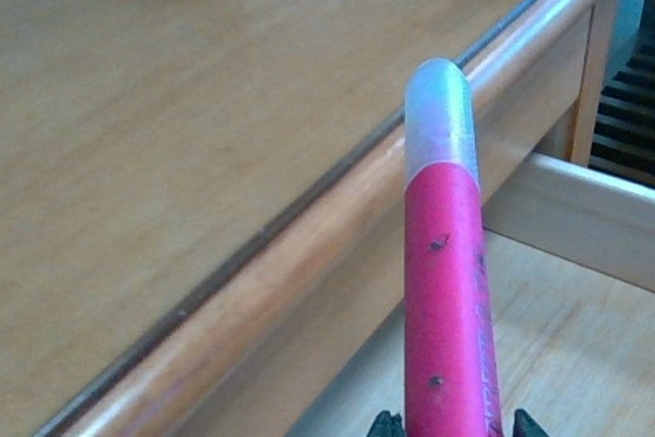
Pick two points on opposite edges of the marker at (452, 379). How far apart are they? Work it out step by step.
Actual size ≈ 1.4 cm
Edges: (405, 381), (497, 378)
Apparent size = √((497 − 405)² + (381 − 378)²) = 92 px
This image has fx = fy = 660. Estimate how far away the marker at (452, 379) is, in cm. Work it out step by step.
Distance from the camera = focal length × actual size ÷ apparent size = 660 × 1.4 ÷ 92 = 10.0 cm
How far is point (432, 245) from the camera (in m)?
0.117
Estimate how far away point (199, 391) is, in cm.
16.7
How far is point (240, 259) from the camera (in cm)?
18.0
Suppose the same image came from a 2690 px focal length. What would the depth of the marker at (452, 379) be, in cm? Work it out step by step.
Distance from the camera = focal length × actual size ÷ apparent size = 2690 × 1.4 ÷ 92 = 40.9 cm
